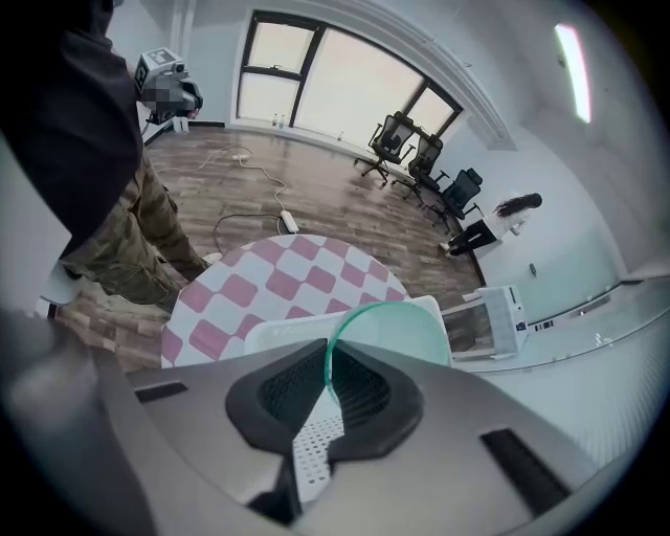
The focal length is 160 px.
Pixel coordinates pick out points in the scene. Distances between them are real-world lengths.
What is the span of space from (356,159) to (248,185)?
188.3cm

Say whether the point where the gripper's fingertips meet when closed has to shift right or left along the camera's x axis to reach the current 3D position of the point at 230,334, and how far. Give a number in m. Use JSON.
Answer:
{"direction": "left", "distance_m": 0.230}

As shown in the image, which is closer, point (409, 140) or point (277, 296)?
point (277, 296)

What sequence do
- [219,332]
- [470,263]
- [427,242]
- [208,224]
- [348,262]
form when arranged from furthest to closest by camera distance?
[470,263]
[427,242]
[208,224]
[348,262]
[219,332]

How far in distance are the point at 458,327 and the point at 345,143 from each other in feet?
10.963

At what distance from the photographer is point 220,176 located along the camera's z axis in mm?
1309

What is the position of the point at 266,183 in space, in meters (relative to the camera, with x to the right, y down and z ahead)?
(-0.692, -0.845, 1.483)

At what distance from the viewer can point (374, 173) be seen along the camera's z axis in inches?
96.61

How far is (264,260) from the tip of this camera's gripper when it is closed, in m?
0.371

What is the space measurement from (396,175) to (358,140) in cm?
98.5

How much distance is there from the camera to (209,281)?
343 mm

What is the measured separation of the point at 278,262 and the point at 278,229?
3.209 ft

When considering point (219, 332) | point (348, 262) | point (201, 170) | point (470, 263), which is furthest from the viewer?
point (470, 263)

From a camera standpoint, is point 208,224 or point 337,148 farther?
point 337,148

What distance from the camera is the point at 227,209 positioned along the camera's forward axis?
1.204 m

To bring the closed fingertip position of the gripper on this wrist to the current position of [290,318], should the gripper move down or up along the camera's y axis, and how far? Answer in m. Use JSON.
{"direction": "down", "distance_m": 0.086}

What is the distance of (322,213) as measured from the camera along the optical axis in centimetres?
158.8

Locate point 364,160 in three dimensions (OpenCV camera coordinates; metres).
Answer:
(0.571, -1.846, 2.495)

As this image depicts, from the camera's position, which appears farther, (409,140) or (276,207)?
(409,140)

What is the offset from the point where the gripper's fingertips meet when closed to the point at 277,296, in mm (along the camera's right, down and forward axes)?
(-136, 31, 289)

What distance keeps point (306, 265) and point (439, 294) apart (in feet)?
6.408

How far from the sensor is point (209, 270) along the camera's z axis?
1.156 ft

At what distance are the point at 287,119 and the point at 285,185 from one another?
162.7 cm

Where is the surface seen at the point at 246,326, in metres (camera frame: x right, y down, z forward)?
(-0.206, 0.148, 0.337)

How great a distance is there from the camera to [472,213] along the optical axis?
8.275 ft

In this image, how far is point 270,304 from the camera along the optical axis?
0.381m

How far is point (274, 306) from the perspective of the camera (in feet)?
1.255
